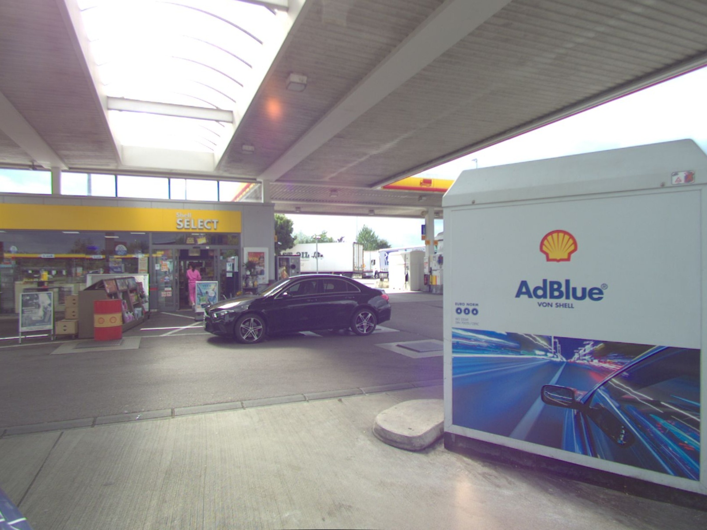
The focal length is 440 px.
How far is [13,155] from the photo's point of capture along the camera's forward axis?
503 inches

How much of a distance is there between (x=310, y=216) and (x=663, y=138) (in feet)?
85.5

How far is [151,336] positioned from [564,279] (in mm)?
9836

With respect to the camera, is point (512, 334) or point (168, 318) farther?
point (168, 318)

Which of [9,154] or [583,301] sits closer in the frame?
[583,301]

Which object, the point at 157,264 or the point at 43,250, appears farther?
the point at 43,250

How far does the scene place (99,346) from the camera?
30.6ft

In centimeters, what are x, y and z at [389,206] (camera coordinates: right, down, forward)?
(199, -321, 2508)

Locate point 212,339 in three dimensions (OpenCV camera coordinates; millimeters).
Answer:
(-3292, 1699, 10147)

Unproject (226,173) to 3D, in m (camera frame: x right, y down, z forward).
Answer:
(-4.68, -3.29, 16.01)

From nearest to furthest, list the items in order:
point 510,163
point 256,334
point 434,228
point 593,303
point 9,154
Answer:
point 593,303 < point 510,163 < point 256,334 < point 9,154 < point 434,228

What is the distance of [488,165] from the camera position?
359 cm

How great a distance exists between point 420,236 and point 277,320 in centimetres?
1791

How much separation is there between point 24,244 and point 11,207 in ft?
19.0

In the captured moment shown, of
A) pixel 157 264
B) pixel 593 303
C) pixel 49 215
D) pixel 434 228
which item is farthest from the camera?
pixel 434 228

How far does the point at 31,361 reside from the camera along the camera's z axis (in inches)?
300

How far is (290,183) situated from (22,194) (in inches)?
364

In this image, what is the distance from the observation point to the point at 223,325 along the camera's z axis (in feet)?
30.3

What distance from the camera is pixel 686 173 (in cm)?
283

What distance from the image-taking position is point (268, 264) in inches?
673

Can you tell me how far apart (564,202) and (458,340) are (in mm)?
6804

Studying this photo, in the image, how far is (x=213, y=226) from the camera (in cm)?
1626

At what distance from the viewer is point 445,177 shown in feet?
69.1
